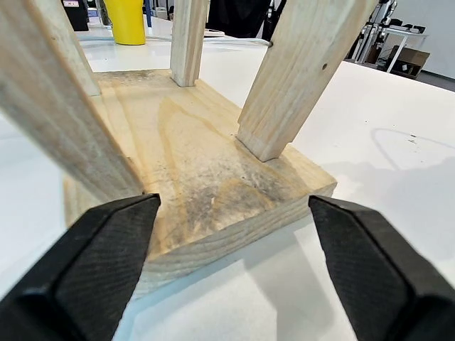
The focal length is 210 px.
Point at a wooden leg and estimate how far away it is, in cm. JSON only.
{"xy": [316, 31], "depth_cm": 10.1}
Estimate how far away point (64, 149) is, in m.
0.064
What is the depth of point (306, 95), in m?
0.118
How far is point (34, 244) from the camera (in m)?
0.108
